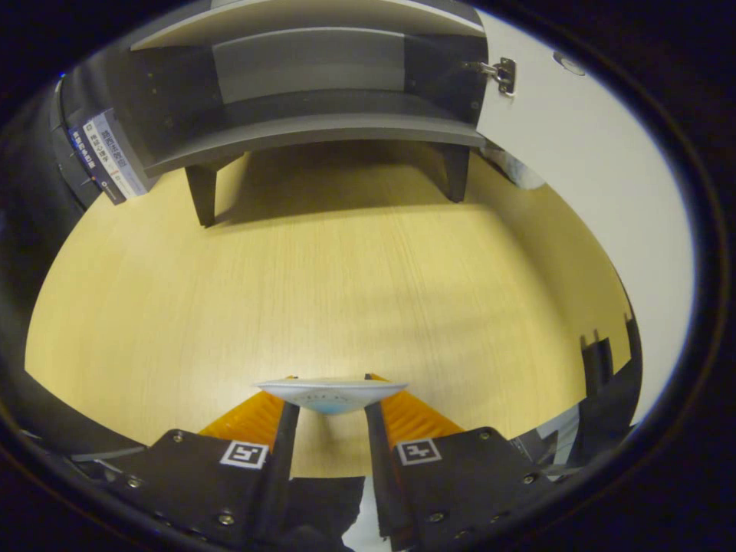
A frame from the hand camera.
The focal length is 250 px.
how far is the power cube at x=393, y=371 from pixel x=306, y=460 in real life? I'd need a view that shows the power cube, and this one doesn't.
Find a grey cabinet and give the pixel. x=312, y=126
Measure pixel x=449, y=364 to pixel x=458, y=304, straight line. Looks like 6.0 cm.
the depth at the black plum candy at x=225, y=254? I don't see any black plum candy in this image.
Length of the straight line joining pixel x=432, y=393 and pixel x=479, y=370? Best guess: 4.6 cm.
Does pixel x=309, y=448 lie farther from the camera than the wooden tabletop at x=327, y=291? Write 1 for yes and 0 for no. 0
